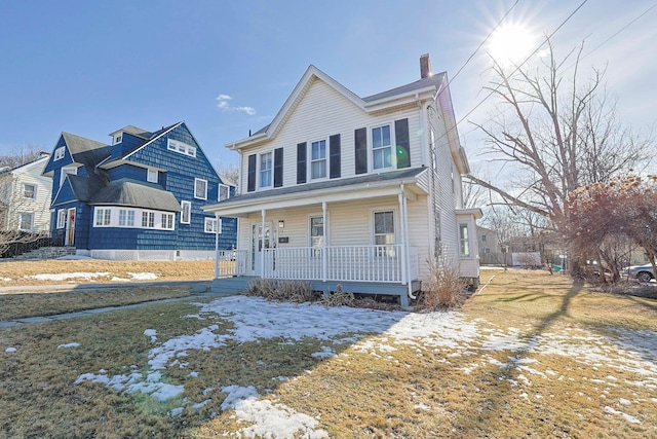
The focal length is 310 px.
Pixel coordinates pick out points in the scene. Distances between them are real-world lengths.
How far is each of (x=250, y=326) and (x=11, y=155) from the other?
173 feet

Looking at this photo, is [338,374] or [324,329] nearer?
[338,374]

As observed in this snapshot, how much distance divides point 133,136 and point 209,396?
24.7 metres

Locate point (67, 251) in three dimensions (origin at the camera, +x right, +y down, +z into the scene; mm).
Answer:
(-16434, 2002, 19359)

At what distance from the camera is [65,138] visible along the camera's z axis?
909 inches

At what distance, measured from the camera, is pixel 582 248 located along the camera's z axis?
1366 cm

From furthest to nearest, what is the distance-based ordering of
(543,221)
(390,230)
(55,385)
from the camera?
1. (543,221)
2. (390,230)
3. (55,385)

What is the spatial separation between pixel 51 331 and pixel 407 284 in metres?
7.87

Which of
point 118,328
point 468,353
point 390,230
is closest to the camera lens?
point 468,353

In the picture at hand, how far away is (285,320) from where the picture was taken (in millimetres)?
6738

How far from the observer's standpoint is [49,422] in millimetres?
2908

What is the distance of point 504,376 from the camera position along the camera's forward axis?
3904 mm

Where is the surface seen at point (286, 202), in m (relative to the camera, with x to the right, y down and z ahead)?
(-1.44, -0.60, 10.62)

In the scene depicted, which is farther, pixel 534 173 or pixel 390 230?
pixel 534 173

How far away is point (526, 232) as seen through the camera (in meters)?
49.0

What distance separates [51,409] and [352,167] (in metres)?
9.78

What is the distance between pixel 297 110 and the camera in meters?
12.9

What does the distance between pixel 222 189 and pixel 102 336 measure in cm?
2300

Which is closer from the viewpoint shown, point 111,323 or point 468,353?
point 468,353

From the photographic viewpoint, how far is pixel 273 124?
1299 centimetres

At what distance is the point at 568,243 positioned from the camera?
1488 cm

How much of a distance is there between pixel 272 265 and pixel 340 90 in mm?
6992

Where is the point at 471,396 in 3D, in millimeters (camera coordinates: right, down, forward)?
(1579, 1947, 3395)
